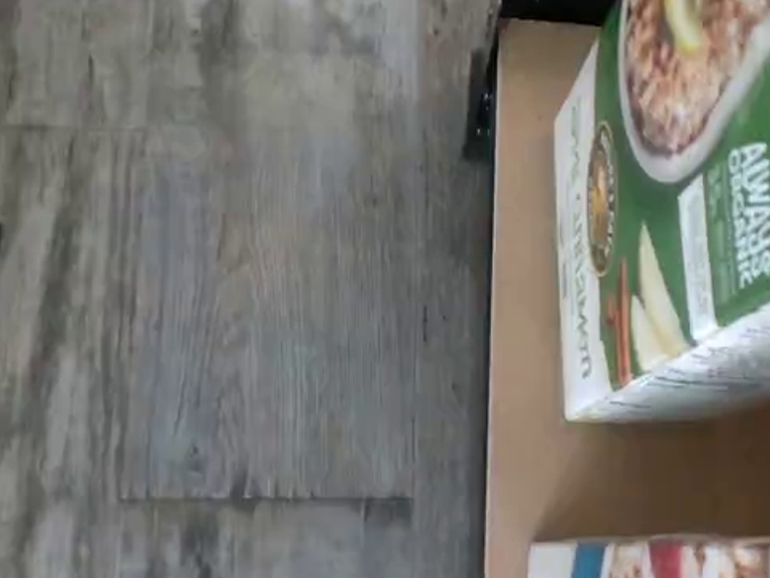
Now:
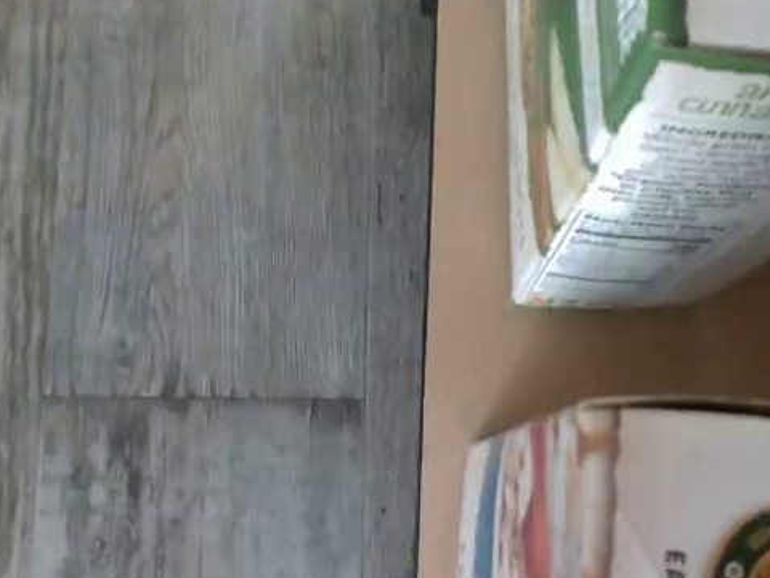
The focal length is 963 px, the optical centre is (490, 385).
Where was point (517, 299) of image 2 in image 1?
[569, 416]
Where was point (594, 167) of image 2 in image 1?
[694, 343]
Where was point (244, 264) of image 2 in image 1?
[305, 377]
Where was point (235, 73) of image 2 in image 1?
[296, 208]
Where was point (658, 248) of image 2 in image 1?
[716, 389]
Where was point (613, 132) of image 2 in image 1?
[722, 326]
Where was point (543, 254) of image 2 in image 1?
[614, 389]
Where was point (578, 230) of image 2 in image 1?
[657, 377]
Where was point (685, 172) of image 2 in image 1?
[766, 349]
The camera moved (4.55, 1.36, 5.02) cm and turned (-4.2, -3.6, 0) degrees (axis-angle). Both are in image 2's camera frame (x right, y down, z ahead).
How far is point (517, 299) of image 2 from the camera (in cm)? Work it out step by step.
Match in image 1: (569, 416)
Lens distortion: small
Corrected for the turn = (569, 416) rotated by (4.2, 3.6, 0) degrees = (630, 345)
Parallax in x = 630 - 517 = 113 px
Pixels from centre = 630 - 490 = 140 px
Depth = (focal length · move right - pixels from centre · move ahead) / parallax = (963 · 4.55 - 140 · 5.02) / 113 = (4381.65 - 702.8) / 113 = 3678.85 / 113 = 32.6 cm
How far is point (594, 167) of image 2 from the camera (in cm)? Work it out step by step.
Match in image 1: (694, 343)
Lens distortion: small
Corrected for the turn = (694, 343) rotated by (4.2, 3.6, 0) degrees = (760, 271)
Parallax in x = 760 - 594 = 166 px
Pixels from centre = 760 - 490 = 270 px
Depth = (focal length · move right - pixels from centre · move ahead) / parallax = (963 · 4.55 - 270 · 5.02) / 166 = (4381.65 - 1355.4) / 166 = 3026.25 / 166 = 18.2 cm
